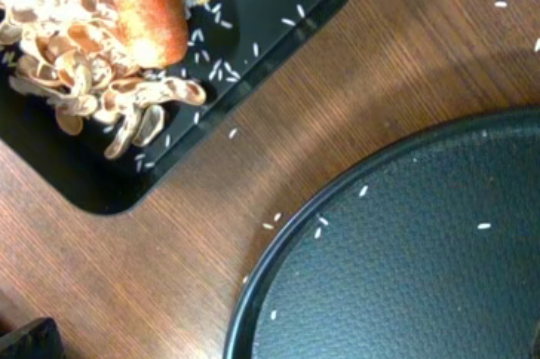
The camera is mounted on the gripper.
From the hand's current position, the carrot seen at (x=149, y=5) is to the left.
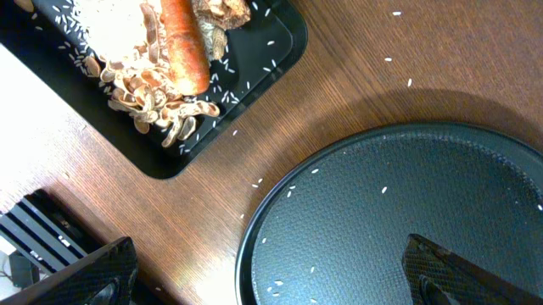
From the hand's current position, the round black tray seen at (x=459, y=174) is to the right.
